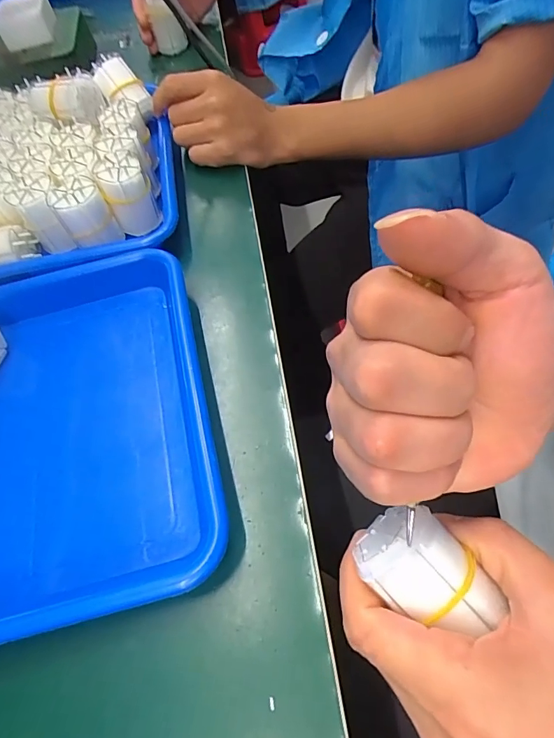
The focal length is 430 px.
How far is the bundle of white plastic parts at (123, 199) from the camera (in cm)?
36.4
